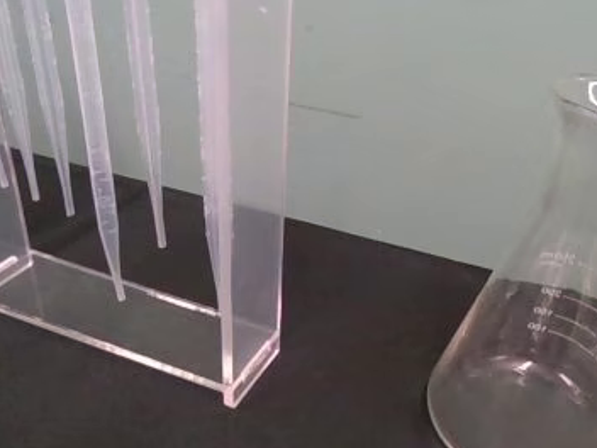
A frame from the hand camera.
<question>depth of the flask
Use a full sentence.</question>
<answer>Seen from the camera, the flask lies at a depth of 9.3 in.</answer>
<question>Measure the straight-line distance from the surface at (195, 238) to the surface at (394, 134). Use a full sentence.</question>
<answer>The segment joining the surface at (195, 238) and the surface at (394, 134) has a length of 12.4 in.</answer>
